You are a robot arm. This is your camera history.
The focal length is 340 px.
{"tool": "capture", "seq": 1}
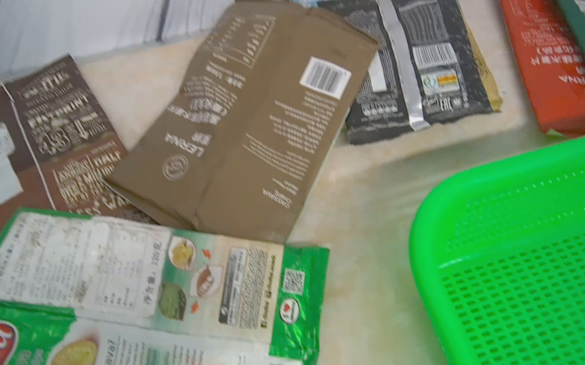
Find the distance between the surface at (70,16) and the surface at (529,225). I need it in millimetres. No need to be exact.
508 millimetres
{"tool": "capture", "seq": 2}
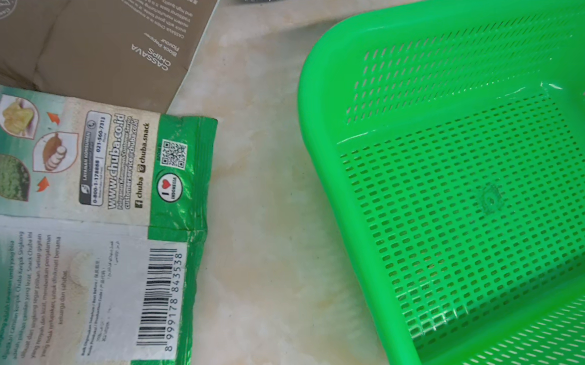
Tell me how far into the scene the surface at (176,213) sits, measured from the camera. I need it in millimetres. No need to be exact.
238 millimetres
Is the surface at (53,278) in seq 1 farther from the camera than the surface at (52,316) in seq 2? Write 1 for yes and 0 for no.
1
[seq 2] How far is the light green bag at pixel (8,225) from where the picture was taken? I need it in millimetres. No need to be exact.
209 millimetres
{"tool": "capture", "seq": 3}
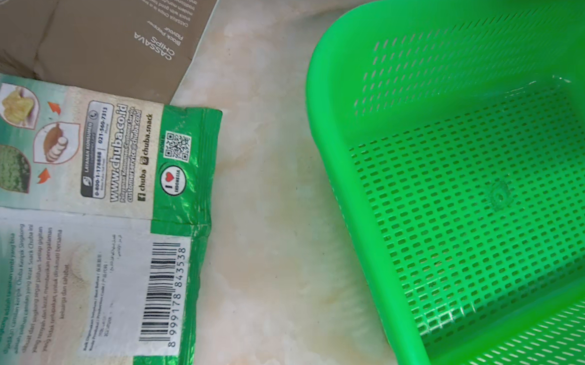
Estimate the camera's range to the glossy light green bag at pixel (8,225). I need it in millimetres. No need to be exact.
205 millimetres
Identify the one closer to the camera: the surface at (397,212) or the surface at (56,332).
the surface at (56,332)
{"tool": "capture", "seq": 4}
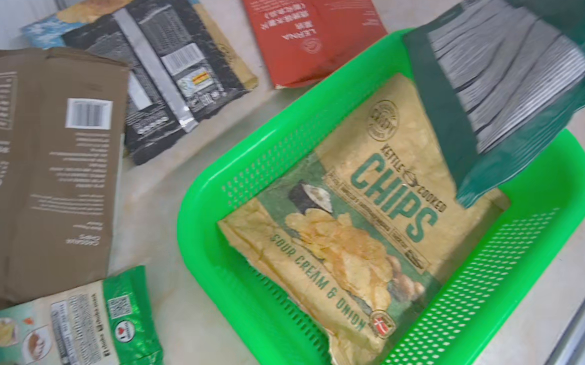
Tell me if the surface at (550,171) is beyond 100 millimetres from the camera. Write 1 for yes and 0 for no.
1
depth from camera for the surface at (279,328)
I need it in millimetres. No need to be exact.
323 millimetres
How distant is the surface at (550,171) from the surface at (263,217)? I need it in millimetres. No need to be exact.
308 millimetres
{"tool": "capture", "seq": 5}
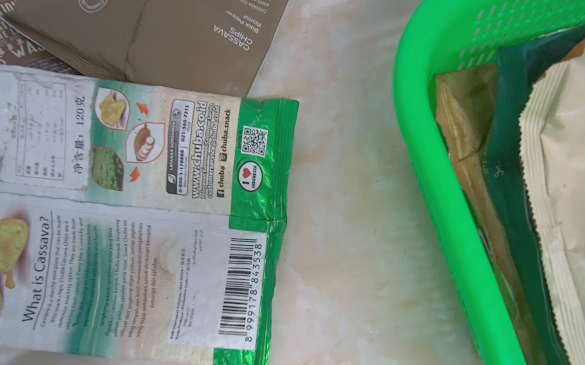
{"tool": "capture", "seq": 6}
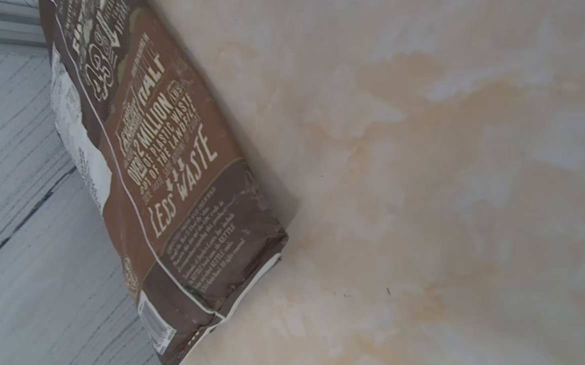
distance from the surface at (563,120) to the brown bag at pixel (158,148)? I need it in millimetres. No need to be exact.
181 millimetres
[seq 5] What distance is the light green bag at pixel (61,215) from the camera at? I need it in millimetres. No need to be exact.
233 millimetres
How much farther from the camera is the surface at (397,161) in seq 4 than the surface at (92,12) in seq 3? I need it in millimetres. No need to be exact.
169 millimetres
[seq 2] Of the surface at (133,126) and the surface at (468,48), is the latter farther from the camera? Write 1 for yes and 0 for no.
1
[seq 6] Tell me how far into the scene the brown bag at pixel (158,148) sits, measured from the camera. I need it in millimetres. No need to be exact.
195 millimetres
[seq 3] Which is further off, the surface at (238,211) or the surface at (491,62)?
the surface at (491,62)
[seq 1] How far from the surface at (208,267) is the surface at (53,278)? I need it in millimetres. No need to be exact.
121 millimetres
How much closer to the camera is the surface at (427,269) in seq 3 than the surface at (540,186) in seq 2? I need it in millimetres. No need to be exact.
55 millimetres
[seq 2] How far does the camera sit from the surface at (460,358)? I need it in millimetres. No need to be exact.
248 millimetres
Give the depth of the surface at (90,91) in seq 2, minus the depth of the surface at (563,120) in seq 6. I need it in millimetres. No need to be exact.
159 millimetres
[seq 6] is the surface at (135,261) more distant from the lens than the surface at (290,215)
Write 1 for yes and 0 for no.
1
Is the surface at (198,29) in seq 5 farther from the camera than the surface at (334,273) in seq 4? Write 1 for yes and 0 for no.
0
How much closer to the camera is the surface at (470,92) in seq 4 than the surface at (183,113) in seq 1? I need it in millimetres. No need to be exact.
120 millimetres
